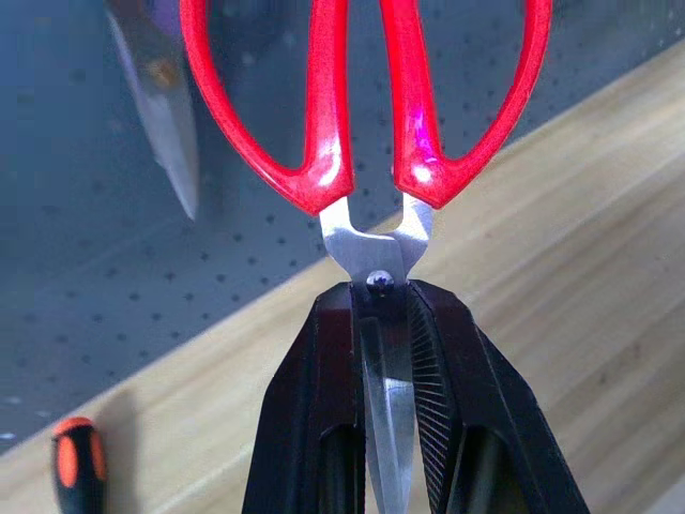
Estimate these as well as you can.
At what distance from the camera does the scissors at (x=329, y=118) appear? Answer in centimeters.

9.1 cm or so.

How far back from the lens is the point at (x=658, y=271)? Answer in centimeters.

26.1 cm from the camera.

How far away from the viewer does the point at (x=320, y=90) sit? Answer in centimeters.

Approximately 9.1 cm.

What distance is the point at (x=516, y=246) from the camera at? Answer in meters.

0.298 m, roughly.

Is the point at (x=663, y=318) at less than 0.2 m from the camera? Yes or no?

no

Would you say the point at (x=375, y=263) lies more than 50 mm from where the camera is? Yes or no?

yes

